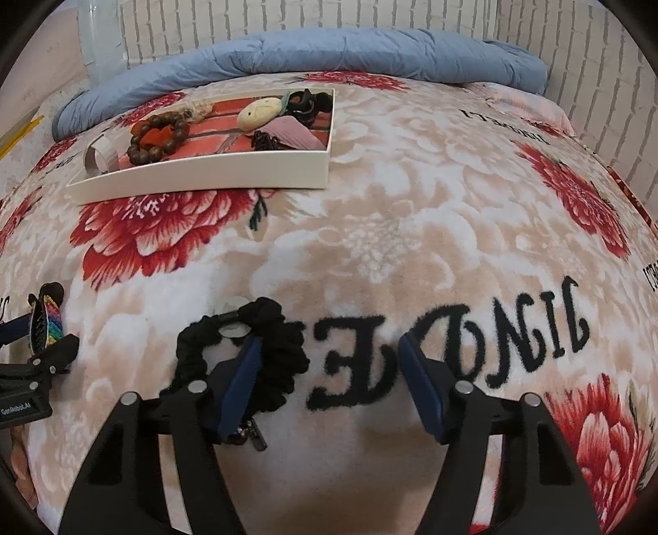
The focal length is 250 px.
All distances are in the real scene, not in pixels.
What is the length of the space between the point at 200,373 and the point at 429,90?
70.8 cm

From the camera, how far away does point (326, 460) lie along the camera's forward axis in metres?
0.084

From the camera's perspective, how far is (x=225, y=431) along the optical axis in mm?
61

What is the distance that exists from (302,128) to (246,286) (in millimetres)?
179

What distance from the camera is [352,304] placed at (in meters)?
0.134

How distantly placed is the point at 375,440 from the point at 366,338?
0.167ft

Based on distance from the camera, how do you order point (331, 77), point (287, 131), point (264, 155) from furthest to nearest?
point (331, 77)
point (287, 131)
point (264, 155)

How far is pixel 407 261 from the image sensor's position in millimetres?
149

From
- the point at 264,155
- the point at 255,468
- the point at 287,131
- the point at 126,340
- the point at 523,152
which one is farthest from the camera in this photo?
the point at 523,152

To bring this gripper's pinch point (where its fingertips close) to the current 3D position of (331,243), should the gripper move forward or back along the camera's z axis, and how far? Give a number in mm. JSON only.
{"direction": "forward", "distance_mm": 34}

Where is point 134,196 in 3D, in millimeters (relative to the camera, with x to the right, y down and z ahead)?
(-202, -76, 196)

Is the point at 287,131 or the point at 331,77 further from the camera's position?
the point at 331,77

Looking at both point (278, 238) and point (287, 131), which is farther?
point (287, 131)

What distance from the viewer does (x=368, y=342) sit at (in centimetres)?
12.1

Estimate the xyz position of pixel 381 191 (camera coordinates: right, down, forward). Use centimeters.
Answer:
(4.1, -6.3, 19.4)

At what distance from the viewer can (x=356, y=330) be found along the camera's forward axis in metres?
0.125

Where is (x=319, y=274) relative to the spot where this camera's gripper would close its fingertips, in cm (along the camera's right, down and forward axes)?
(-0.7, -3.4, 1.8)

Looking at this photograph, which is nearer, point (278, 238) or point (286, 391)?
point (286, 391)

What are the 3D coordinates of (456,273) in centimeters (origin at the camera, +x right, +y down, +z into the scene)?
(7.8, 0.2, 14.3)

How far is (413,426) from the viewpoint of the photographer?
3.67 inches

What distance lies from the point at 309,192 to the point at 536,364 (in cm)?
20.3

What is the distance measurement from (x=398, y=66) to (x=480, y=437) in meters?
0.825

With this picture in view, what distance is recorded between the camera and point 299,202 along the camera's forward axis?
19.1 centimetres

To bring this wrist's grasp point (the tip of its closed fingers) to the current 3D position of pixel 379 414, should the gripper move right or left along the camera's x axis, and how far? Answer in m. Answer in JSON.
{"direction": "right", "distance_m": 0.021}

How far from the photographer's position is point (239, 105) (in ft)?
1.071

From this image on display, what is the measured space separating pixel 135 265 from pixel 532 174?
450 millimetres

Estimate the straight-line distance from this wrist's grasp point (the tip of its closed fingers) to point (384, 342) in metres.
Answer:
0.027
